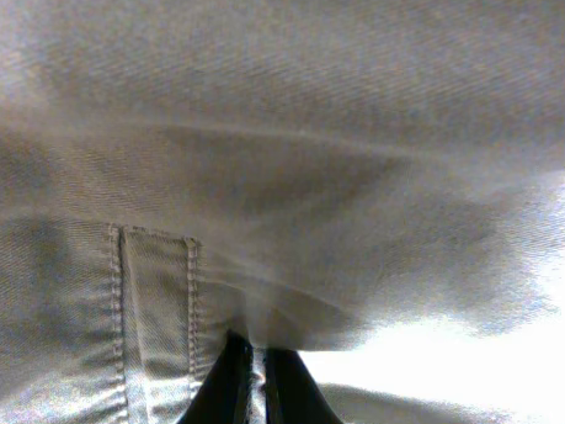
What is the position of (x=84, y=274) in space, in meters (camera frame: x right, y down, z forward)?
(-0.040, 0.012, 0.077)

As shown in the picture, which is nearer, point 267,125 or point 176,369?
point 267,125

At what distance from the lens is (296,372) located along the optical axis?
0.072 metres

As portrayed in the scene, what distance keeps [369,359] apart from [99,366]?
0.064 metres

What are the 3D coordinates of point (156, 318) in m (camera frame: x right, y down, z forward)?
(-0.027, 0.023, 0.084)

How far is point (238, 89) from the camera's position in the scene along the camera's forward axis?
0.062 m

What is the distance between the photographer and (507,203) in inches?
3.35

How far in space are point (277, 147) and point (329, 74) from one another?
0.015m

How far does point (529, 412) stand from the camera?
12.3 cm

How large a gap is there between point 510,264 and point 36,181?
0.098 meters

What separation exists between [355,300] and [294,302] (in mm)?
13

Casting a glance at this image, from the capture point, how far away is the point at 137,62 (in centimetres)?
5.9

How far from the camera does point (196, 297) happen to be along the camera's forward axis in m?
0.083

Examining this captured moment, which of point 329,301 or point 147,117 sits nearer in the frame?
point 147,117

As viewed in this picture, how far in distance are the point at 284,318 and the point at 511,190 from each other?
0.053 meters

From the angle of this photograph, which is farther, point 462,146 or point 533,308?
point 533,308

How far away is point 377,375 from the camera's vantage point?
0.102 metres

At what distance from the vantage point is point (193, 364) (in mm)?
91

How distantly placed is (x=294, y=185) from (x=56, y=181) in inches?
1.68

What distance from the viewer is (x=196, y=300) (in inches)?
3.28

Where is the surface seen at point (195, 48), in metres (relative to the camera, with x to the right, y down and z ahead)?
(-0.013, -0.025, 0.060)
